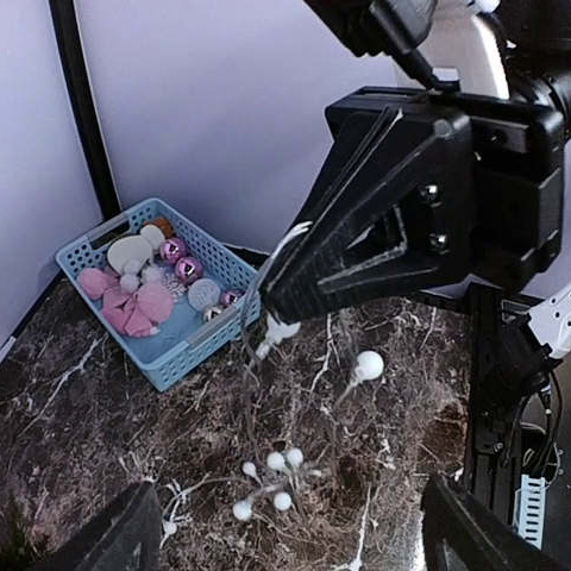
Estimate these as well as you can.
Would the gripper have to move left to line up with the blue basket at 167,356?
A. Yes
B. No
A
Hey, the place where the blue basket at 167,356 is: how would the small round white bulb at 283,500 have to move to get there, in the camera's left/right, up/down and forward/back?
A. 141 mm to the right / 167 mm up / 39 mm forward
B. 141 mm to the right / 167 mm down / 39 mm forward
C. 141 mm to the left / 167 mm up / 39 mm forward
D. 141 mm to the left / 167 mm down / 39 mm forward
C
